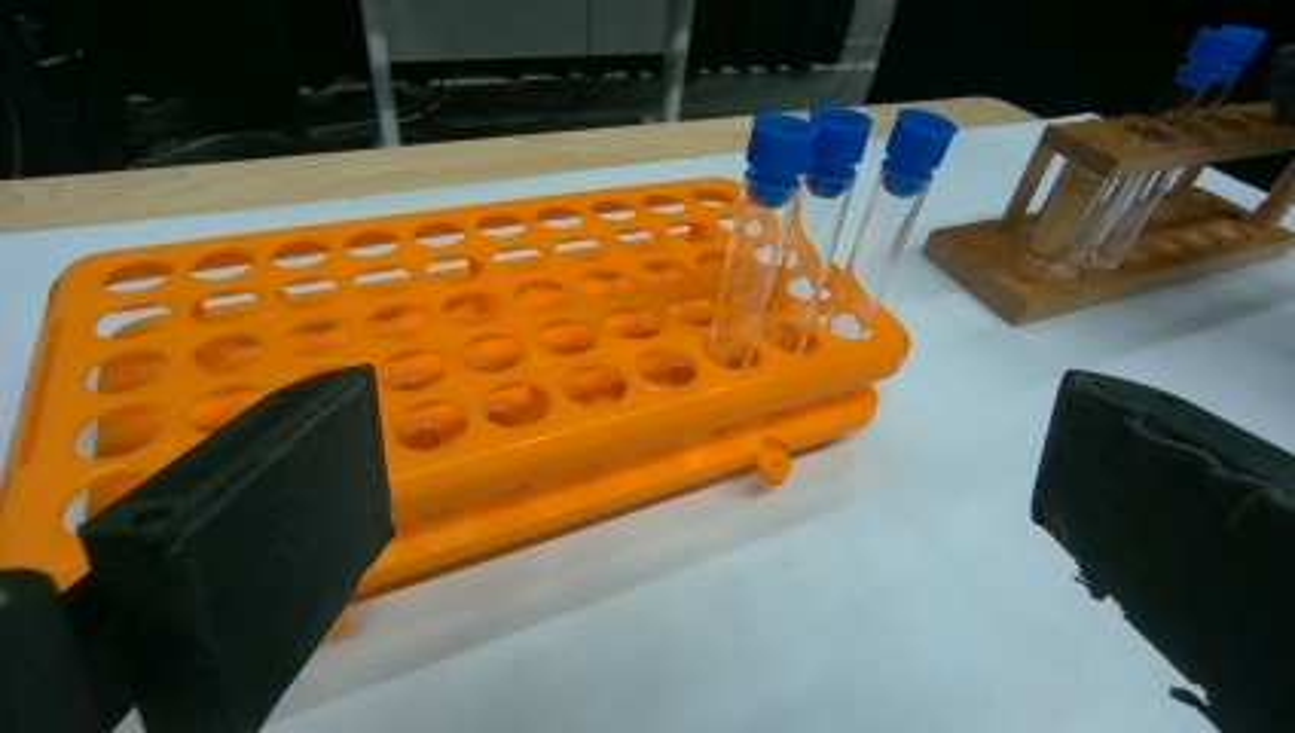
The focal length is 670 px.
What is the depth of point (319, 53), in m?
1.868
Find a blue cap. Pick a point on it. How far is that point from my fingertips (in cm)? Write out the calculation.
Where the fingertips would meet: at (704, 411), depth: about 11.4 cm
Blue cap: at (923, 129), depth: about 17.3 cm
Ahead = object depth - fingertip depth = 17.3 - 11.4 = 5.9 cm
Right of the fingertips: about 6.3 cm
Down from the fingertips: about -7.0 cm
Total distance = sqrt(ahead^2 + right^2 + down^2) = sqrt(5.9^2 + 6.3^2 + (-7.0)^2) = 11.1 cm
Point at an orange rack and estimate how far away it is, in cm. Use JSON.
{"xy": [523, 309], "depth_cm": 20.6}
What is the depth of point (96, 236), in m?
0.290
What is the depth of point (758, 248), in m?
0.179
